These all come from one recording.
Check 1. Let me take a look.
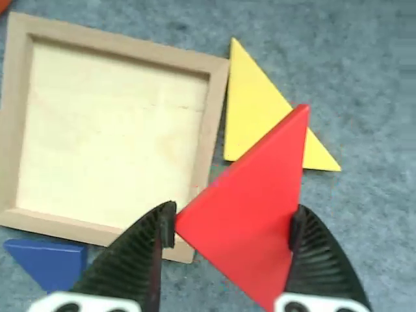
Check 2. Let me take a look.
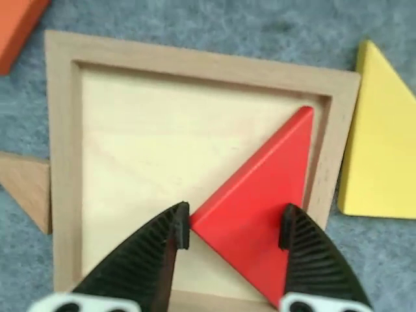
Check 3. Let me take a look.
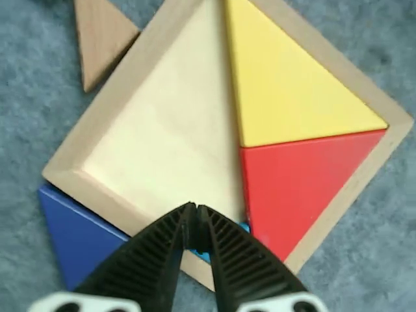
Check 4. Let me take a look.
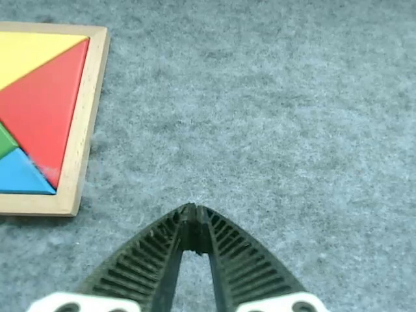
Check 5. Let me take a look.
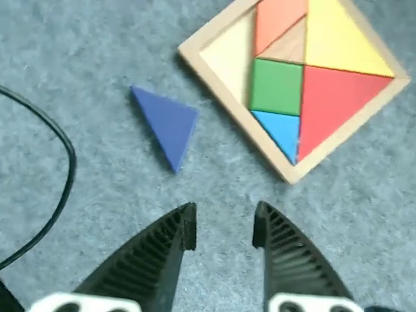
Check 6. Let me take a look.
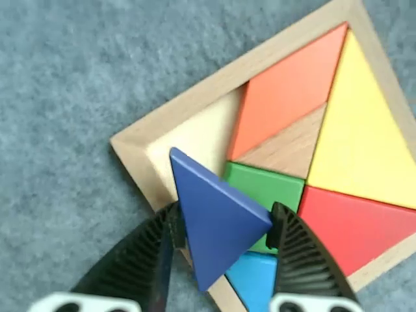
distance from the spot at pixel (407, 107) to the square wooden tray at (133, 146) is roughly 123 mm
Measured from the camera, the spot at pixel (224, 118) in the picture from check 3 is 135 mm away.
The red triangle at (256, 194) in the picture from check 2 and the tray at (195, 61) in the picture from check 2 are 59 mm apart.
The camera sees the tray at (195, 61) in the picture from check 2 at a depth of 113 mm.
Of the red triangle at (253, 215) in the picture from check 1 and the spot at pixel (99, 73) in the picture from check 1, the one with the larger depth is the spot at pixel (99, 73) in the picture from check 1.
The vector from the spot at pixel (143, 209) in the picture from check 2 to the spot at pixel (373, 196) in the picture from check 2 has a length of 100 mm.
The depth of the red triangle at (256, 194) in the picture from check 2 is 121 mm.
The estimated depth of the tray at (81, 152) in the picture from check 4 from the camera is 157 mm.
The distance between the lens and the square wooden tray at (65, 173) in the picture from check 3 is 124 mm.
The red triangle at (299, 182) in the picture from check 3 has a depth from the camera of 134 mm.
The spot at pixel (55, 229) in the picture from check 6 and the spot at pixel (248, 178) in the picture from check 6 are 87 mm apart.
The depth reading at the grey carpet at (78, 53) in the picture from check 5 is 193 mm.
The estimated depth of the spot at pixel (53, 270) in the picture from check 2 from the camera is 139 mm.
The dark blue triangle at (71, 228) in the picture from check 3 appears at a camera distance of 127 mm.
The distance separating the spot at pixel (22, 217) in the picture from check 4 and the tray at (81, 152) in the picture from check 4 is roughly 43 mm.
